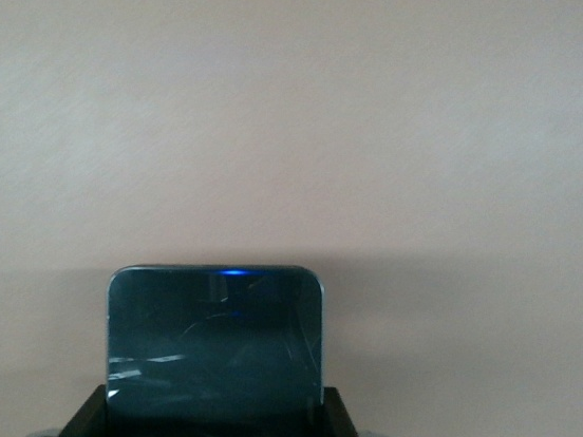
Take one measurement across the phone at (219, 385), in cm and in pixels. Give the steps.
Physical span ≈ 7.0 cm
Endpoints: (107, 385), (321, 385)
Span in pixels = 321 - 107 = 214 px
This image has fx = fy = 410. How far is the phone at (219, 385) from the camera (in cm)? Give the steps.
Distance = focal length · physical span / span in pixels = 410 · 7.0 / 214 = 13.4 cm
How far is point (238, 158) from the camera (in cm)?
19.2
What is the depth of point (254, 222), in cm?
19.6
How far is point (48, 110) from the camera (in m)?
0.18
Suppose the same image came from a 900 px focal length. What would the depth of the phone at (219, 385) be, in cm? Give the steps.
Distance = focal length · physical span / span in pixels = 900 · 7.0 / 214 = 29.4 cm
